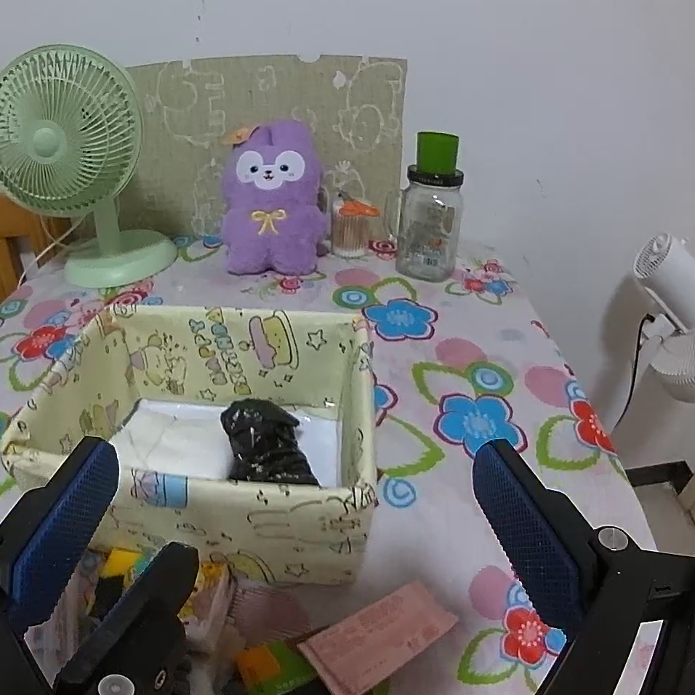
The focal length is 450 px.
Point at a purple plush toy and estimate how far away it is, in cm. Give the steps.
Pixel: (273, 201)
Edges: (223, 198), (319, 198)
Apparent span = 319 - 223 = 96 px
Actual span ≈ 12.7 cm
Depth = focal length * actual span / apparent span = 450 * 12.7 / 96 = 59.5 cm
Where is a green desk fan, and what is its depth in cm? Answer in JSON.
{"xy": [66, 161], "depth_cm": 43.5}
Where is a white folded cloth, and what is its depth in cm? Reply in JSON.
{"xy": [168, 438], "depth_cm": 29.2}
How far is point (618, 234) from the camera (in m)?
0.632
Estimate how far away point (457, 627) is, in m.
0.198
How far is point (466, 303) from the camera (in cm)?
51.2
